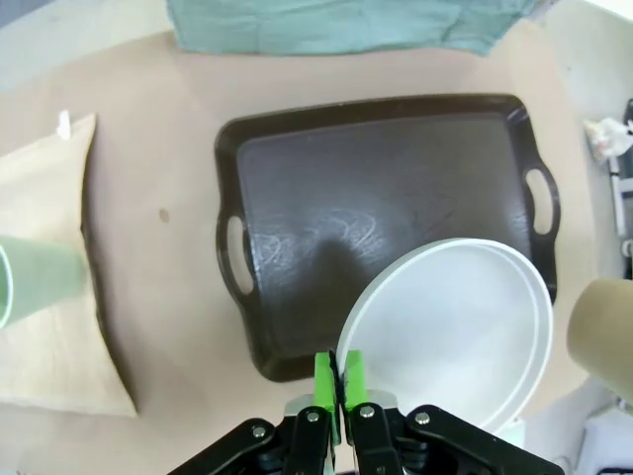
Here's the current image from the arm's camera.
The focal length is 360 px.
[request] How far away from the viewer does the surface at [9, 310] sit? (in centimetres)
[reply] about 21.1 centimetres
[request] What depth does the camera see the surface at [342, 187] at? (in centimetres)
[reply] about 38.7 centimetres
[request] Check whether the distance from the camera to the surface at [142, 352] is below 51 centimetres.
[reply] yes
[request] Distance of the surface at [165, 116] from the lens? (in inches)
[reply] about 14.3 inches
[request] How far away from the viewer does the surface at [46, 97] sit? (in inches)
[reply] about 12.9 inches
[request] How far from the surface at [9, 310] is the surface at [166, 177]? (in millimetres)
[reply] about 217 millimetres
